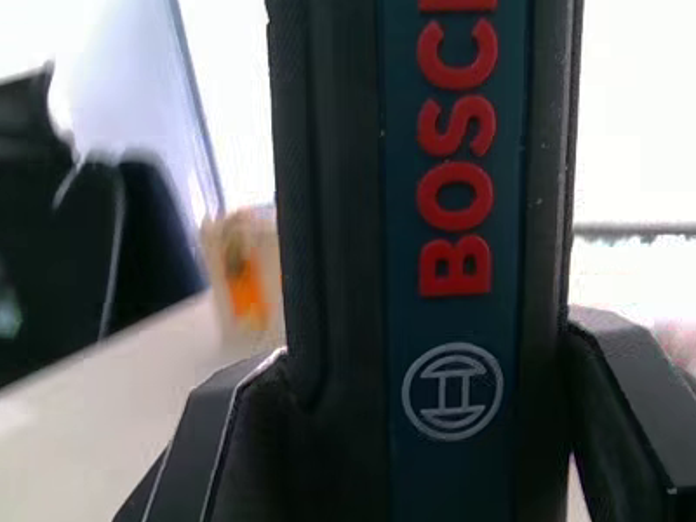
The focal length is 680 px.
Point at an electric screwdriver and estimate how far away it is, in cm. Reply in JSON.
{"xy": [425, 30], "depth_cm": 6.3}
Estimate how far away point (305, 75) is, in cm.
6.8
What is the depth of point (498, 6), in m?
0.06
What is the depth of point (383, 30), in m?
0.06
